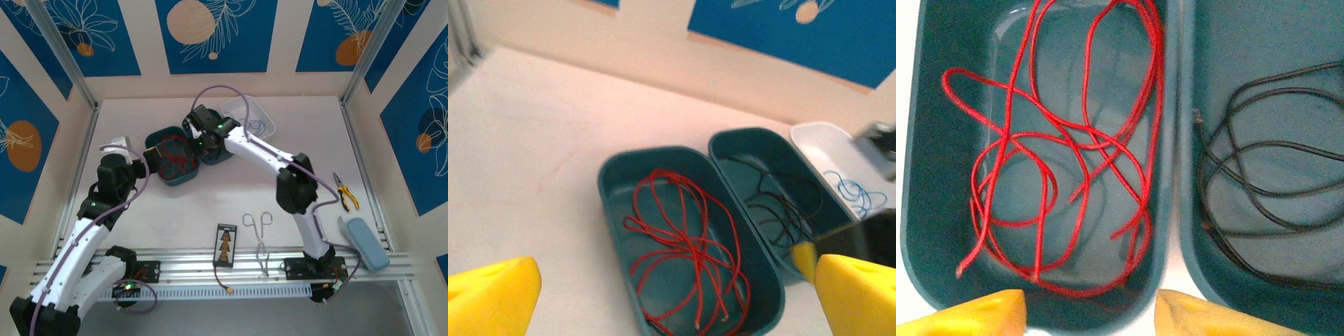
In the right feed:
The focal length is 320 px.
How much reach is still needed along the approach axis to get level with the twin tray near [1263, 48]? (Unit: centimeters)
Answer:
Roughly 15.4 centimeters ahead of the tips.
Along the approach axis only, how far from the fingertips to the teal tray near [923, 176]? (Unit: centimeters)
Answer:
11.9 centimeters ahead.
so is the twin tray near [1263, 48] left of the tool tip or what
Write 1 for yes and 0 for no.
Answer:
0
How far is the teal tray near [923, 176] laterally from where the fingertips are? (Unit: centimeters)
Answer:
From here, 10.9 centimeters left.
